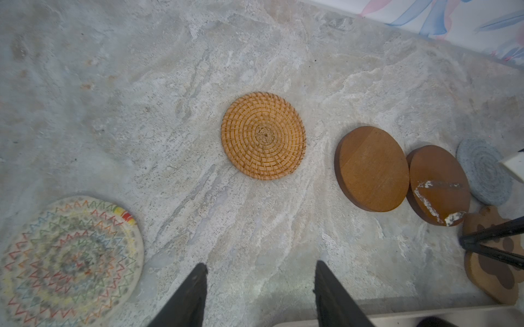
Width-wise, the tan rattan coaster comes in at 10.5 cm.
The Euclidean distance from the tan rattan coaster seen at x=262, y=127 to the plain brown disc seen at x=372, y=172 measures 15.3 cm.
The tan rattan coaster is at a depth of 22.7 cm.
